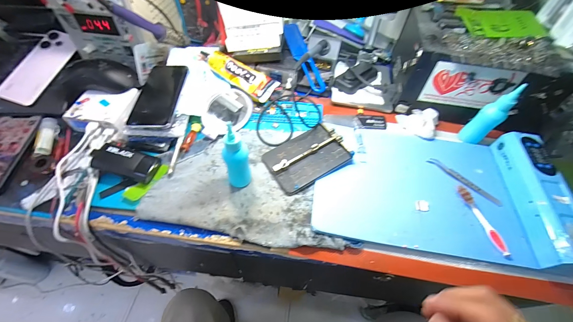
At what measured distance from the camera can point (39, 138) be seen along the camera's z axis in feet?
1.337

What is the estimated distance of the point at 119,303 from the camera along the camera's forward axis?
38.43 inches

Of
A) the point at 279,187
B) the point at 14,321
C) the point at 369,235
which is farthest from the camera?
the point at 14,321

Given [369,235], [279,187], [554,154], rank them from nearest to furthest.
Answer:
[369,235]
[279,187]
[554,154]

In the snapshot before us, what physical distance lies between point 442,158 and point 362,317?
75.7 centimetres

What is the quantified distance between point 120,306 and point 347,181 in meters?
1.081

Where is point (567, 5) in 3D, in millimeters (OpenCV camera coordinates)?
(450, -248, 400)

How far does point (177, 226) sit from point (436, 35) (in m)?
0.516

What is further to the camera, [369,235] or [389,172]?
[389,172]

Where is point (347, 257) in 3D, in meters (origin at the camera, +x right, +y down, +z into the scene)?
(0.082, 0.131, 0.338)

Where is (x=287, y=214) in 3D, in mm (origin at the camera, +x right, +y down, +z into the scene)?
(1, 77, 360)

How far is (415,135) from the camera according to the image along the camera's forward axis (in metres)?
0.453

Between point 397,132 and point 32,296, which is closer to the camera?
point 397,132

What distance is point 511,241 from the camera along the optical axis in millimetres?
365

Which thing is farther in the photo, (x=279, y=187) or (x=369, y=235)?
(x=279, y=187)

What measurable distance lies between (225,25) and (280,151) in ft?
0.908

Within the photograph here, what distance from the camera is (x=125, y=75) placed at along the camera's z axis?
46.0 centimetres

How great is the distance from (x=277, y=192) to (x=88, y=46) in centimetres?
45.4

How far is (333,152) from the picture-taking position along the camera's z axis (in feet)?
1.346

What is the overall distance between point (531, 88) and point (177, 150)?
58.5 centimetres

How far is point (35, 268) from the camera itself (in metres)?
1.001

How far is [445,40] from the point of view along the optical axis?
41.4cm

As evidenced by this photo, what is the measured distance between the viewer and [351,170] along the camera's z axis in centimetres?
40.7
